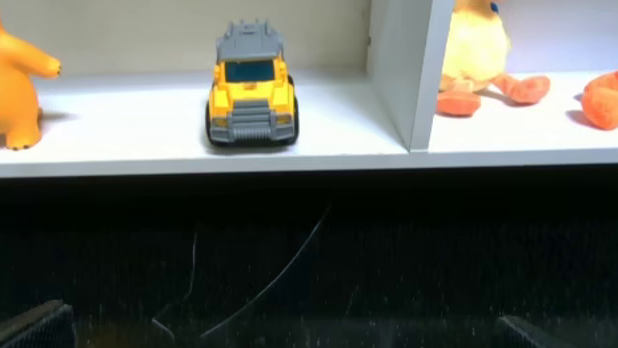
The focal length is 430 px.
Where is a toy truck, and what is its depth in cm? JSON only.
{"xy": [251, 108], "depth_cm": 27.5}
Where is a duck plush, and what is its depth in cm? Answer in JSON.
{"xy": [478, 43], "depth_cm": 32.9}
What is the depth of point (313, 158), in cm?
29.6
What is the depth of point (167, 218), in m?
0.40
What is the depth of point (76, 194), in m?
0.44
